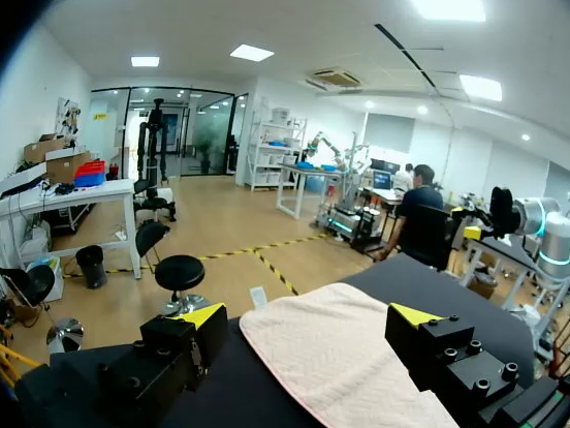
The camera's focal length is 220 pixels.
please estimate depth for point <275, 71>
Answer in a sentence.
The distance from the camera to point <275, 71> is 328.3 cm.
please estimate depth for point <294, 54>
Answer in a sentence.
The distance from the camera to point <294, 54> is 250.5 cm.
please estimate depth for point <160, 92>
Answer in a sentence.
The distance from the camera to point <160, 92> is 358.0 cm.
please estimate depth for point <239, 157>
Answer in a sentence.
The distance from the camera to point <239, 157> is 434.8 cm.
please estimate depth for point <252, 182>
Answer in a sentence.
The distance from the camera to point <252, 182> is 415.2 cm.
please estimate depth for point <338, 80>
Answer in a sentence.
The distance from the camera to point <338, 80> is 306.0 cm.
